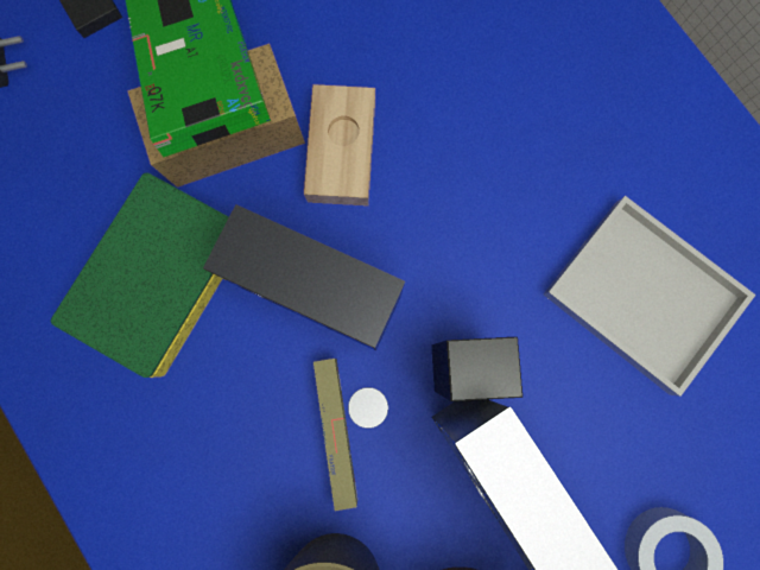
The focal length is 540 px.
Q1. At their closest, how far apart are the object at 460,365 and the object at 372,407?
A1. 3cm

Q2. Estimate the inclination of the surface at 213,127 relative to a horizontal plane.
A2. 70 deg

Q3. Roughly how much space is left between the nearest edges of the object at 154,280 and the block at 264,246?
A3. 1cm

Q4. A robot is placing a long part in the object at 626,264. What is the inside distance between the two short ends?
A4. 10cm

